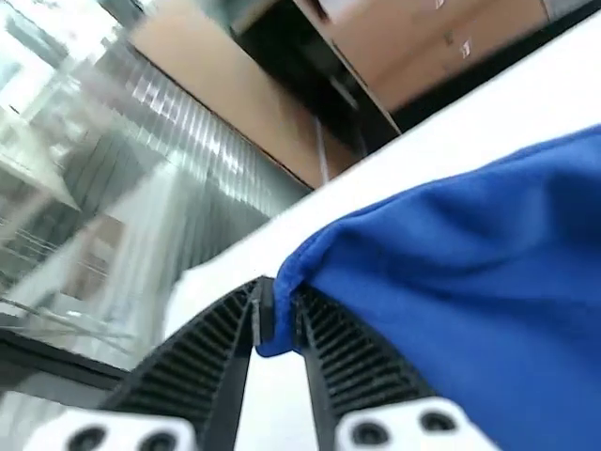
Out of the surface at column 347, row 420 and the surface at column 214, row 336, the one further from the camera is the surface at column 214, row 336.
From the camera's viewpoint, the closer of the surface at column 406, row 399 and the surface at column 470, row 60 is the surface at column 406, row 399.
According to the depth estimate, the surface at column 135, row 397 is 82 mm from the camera.
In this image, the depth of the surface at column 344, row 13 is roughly 1485 mm.
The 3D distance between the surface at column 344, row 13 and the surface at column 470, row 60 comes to 482 mm.
